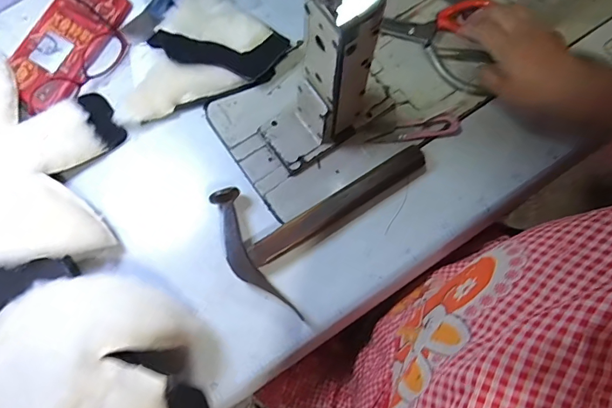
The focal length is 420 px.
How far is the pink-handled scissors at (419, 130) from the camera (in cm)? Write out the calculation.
Edge pixels: (366, 142), (461, 122)
Actual size across the line of sight ≈ 10.6 cm
Size in the image = √((461 − 366)² + (142 − 122)²) = 97 px
Distance from the camera = focal length × actual size ÷ size in the image = 420 × 10.6 ÷ 97 = 45.9 cm
